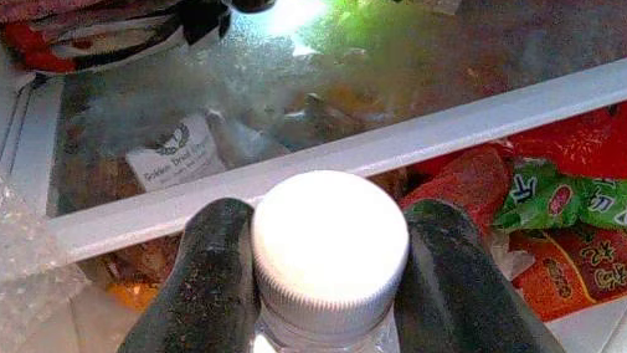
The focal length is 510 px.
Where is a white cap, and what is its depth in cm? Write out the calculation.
Position in the image: (329, 234)
Edge pixels: (330, 172), (330, 342)
Span in pixels = 342 - 172 = 170 px
True span ~ 3.1 cm
Depth = focal length * true span / span in pixels = 510 * 3.1 / 170 = 9.3 cm
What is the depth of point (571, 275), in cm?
46.7
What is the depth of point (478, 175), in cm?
43.5
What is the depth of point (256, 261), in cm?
8.8
